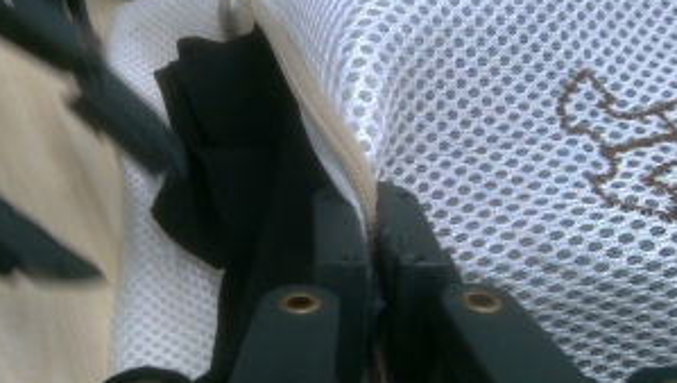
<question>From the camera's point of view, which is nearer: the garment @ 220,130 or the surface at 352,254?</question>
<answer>the surface at 352,254</answer>
